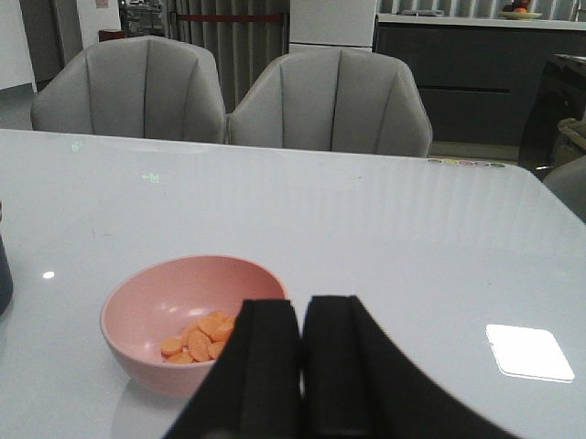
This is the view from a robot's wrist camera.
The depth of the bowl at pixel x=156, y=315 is 38.1 centimeters.
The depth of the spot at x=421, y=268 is 51.0 centimeters.
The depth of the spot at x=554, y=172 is 76.9 centimeters.
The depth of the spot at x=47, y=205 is 62.9 centimeters.
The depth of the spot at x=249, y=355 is 8.7 centimeters.
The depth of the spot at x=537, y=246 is 56.8 centimeters.
